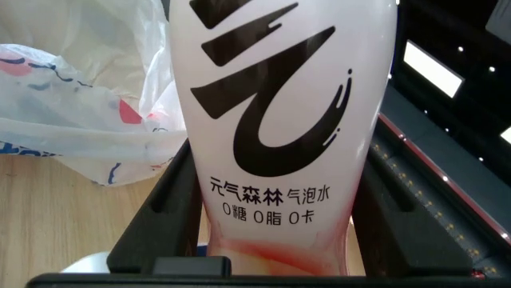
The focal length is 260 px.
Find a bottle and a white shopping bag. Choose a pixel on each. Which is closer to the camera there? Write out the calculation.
Bottle: pixel (275, 120), depth: about 6.4 cm
White shopping bag: pixel (72, 104), depth: about 15.6 cm
Depths: 6.4 < 15.6
Answer: bottle
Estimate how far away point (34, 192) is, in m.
0.177
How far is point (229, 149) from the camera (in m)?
0.070
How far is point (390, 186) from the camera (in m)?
0.088
